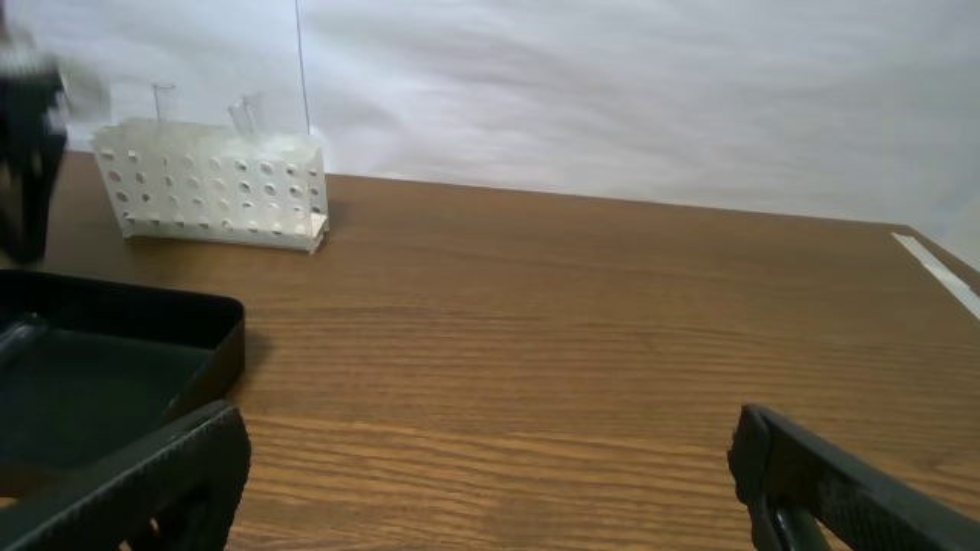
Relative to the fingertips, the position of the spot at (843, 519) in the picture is lower.
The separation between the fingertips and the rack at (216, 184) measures 16.7 inches.
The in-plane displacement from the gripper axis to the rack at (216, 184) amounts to 9.5 inches to the left and 2.3 inches down.
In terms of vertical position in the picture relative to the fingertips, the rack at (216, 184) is further up.
